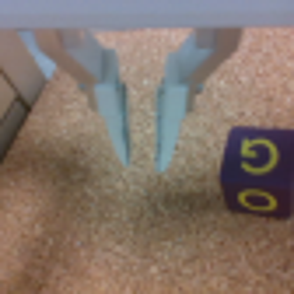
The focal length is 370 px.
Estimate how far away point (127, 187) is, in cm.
24.0
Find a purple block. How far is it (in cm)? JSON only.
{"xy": [257, 173], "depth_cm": 18.1}
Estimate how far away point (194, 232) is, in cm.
20.8
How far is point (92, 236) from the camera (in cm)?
22.5
